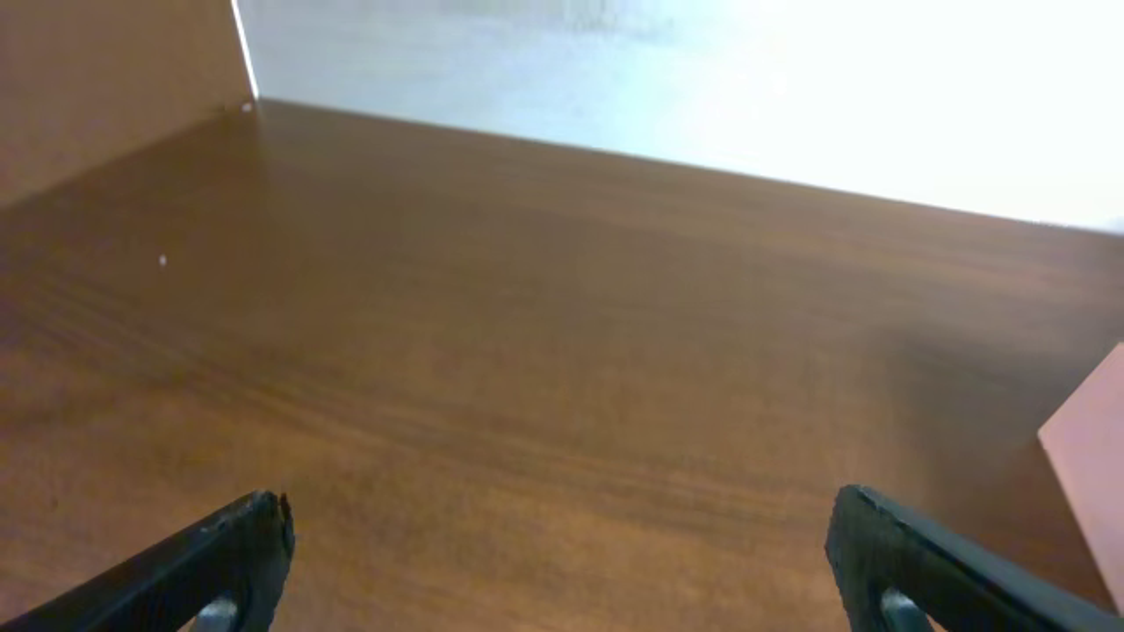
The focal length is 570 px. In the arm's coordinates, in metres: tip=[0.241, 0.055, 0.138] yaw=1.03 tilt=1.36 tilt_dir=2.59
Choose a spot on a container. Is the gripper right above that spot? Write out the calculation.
Container: at (1096, 438)
Going straight down, the gripper lands: below the image
Offset right in the image ~ 0.275 m
Offset up in the image ~ 0.133 m
Image right, in the arm's axes = (cos(yaw), sin(yaw)) = (cos(1.03), sin(1.03)) = (0.515, 0.857)
Image up, in the arm's axes = (-sin(yaw), cos(yaw)) = (-0.857, 0.515)
Move = offset right * image right + offset up * image up = 0.275 * (0.515, 0.857) + 0.133 * (-0.857, 0.515) = (0.028, 0.304) m
Target = tip + move = (0.241, 0.055) + (0.028, 0.304) = (0.269, 0.359) m
Length of the move = sqrt(0.028**2 + 0.304**2) = 0.305 m
Lined up (within 0.02 m)? 0.305 >= 0.02, so no
